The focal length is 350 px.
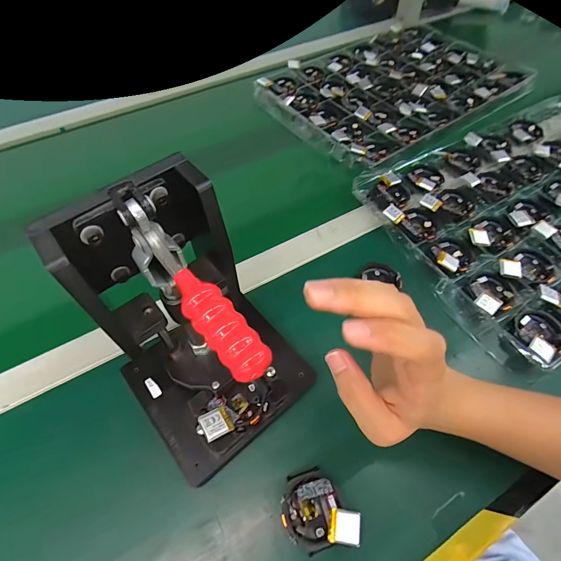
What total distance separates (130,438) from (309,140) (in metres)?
0.470

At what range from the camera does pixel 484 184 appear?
1.543 feet

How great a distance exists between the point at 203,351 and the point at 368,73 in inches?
24.29

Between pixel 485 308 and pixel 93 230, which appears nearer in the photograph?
pixel 93 230

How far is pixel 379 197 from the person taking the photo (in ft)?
1.512

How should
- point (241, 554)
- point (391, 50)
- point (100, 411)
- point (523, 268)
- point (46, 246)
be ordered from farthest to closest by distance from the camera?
point (391, 50), point (523, 268), point (100, 411), point (241, 554), point (46, 246)

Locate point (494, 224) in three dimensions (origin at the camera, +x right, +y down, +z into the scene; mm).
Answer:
(270, -71, 439)

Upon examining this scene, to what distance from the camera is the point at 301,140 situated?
1.829 feet

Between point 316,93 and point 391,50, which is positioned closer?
point 316,93

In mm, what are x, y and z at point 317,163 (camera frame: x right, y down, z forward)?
(57, -180, 536)

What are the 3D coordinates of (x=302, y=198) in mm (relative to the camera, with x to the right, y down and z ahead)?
(36, -131, 557)

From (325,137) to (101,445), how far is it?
490 mm

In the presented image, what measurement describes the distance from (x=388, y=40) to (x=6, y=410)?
0.869 meters

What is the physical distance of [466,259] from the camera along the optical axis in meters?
0.404

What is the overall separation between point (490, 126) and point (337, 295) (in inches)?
20.79

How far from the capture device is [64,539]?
10.76 inches

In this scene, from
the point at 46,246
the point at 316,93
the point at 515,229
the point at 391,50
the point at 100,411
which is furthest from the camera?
the point at 391,50

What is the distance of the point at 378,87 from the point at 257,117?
22.6cm

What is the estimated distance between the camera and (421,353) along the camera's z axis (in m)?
0.158

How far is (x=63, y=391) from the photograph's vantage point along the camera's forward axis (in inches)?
13.50

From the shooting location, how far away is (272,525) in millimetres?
279

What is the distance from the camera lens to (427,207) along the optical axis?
44.4cm
